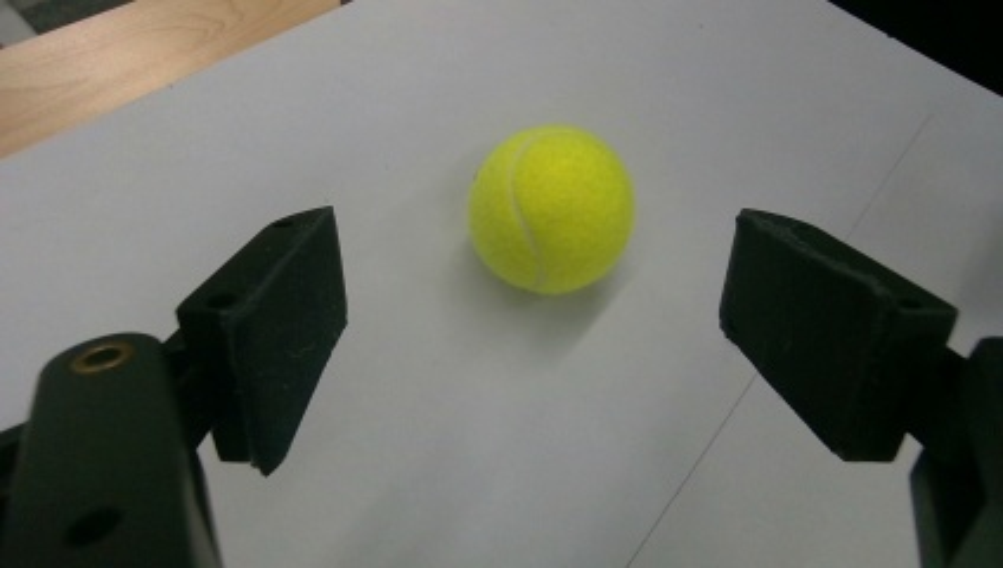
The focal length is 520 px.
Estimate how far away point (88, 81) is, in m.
0.279
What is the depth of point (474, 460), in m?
0.188
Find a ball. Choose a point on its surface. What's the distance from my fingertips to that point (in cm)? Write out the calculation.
Where the fingertips would meet: at (523, 261), depth ≈ 10.8 cm
Ball: at (549, 211), depth ≈ 17.8 cm
Forward = object depth − fingertip depth = 17.8 − 10.8 = 7.0 cm
Right of the fingertips ≈ 1.2 cm
Down from the fingertips ≈ -2.0 cm
Total distance = √(forward² + right² + down²) = √(7.0² + 1.2² + (-2.0)²) = 7.4 cm
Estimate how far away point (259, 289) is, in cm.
7.5
